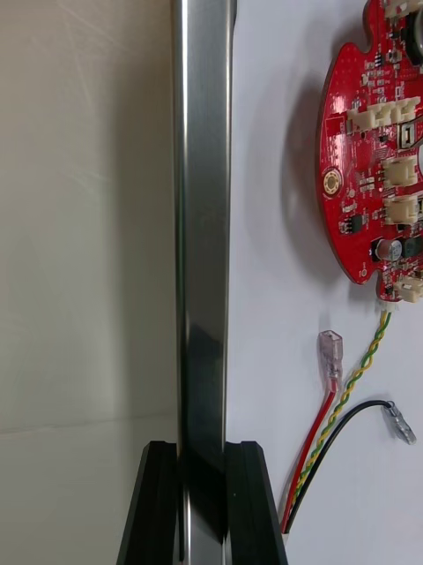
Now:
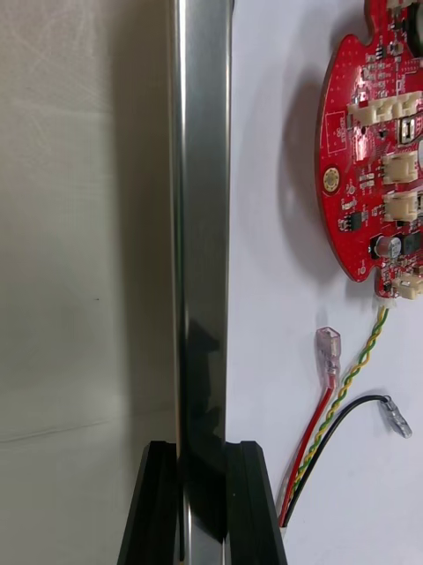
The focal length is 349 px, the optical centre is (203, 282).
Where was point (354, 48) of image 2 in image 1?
moved
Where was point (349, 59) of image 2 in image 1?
moved
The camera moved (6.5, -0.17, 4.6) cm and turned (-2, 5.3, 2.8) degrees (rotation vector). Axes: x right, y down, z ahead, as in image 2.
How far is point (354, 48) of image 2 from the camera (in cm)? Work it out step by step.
In image 1: it moved, so can't triangulate
Depth ≈ 10.4 cm
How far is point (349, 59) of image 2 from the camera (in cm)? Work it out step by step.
In image 1: it moved, so can't triangulate
Depth ≈ 10.5 cm
